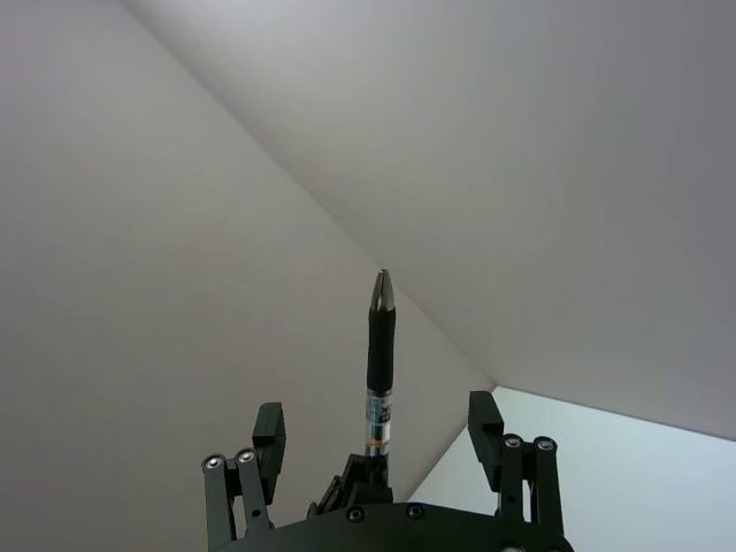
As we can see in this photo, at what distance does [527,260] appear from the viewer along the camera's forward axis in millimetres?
534

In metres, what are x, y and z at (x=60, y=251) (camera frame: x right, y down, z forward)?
(-0.511, -0.042, 0.753)

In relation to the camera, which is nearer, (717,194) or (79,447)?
(717,194)

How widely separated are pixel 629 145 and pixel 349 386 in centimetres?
69.9

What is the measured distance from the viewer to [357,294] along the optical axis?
0.927 meters

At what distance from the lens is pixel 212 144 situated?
2.828ft

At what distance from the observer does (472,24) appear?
0.337 meters

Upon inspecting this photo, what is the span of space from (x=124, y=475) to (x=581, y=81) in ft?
2.768

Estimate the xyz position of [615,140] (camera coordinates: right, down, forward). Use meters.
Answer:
(0.181, -0.098, 0.325)

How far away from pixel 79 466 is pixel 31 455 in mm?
71

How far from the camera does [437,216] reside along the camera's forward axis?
609 millimetres

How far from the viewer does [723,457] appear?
1.660ft

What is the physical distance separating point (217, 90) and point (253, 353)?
0.493m

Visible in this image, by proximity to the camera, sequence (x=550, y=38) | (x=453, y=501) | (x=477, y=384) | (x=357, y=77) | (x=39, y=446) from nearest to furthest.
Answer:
(x=550, y=38), (x=357, y=77), (x=39, y=446), (x=453, y=501), (x=477, y=384)

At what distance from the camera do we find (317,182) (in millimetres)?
831

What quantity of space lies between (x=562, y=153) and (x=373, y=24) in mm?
206

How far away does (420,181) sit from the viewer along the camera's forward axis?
0.570 m

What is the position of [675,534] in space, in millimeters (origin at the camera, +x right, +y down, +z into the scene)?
(339, 282, 490)

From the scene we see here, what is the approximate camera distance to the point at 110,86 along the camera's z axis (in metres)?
0.805

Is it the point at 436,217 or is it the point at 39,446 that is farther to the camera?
the point at 39,446

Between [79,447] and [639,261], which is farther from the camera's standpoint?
[79,447]

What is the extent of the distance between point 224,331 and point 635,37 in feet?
2.436

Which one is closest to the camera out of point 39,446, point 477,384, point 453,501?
point 39,446
